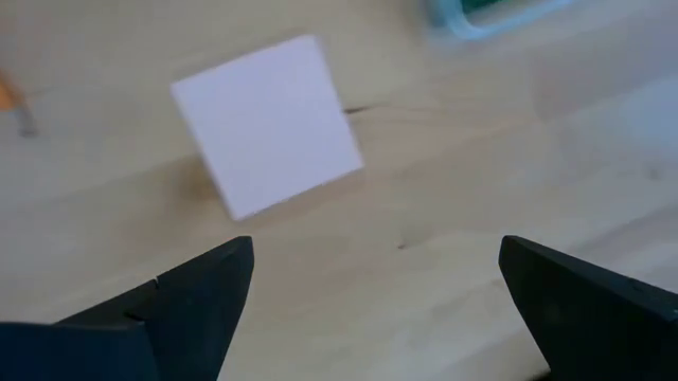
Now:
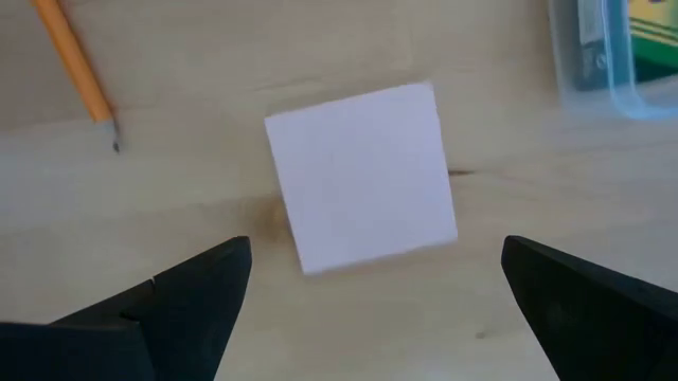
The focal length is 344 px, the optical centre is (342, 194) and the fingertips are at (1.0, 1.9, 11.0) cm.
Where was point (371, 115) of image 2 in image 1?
[267, 70]
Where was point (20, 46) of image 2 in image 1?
out of view
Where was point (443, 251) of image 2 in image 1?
[354, 180]
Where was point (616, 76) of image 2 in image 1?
[449, 9]
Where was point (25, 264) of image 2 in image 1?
out of view
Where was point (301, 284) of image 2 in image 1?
[234, 230]
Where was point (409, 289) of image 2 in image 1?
[331, 218]
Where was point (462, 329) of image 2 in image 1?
[384, 245]
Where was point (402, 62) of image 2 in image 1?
[286, 20]
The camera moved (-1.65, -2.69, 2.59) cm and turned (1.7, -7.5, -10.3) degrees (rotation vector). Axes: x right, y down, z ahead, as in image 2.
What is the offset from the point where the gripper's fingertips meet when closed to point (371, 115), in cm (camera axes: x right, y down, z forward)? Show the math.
In image 1: (267, 70)
Lens distortion: small
Without the rotation = (267, 70) rotated by (-1.7, 7.5, 10.3) degrees = (335, 76)
Parallax in y = 76 - 115 = -39 px
Pixels from centre = 76 - 194 = -118 px
Depth = (focal length * move down - pixels from centre * move ahead) / parallax = (344 * (-2.69) - (-118) * 2.59) / (-39) = (-925.36 - (-305.62)) / (-39) = -619.74 / (-39) = 15.9 cm
Right of the camera = (x - centre x) * depth / focal length = (371 - 342) * 15.9 / 344 = 1.3 cm
Down from the camera = (y - centre y) * depth / focal length = (115 - 194) * 15.9 / 344 = -3.7 cm
Offset = (right, down, depth) - fingertips = (1.3, -3.7, 15.9) - (1.0, 1.9, 11.0) = (0.3, -5.6, 4.9) cm
Between the fingers? no
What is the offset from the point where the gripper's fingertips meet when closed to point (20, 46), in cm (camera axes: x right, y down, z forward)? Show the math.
In image 1: out of view, so can't triangulate
Depth by eye ~ 14.7 cm
Right of the camera ~ -13.9 cm
Down from the camera ~ -6.4 cm
Offset = (right, down, depth) - fingertips = (-13.9, -6.4, 14.7) - (1.0, 1.9, 11.0) = (-14.9, -8.3, 3.7) cm
Between the fingers? no
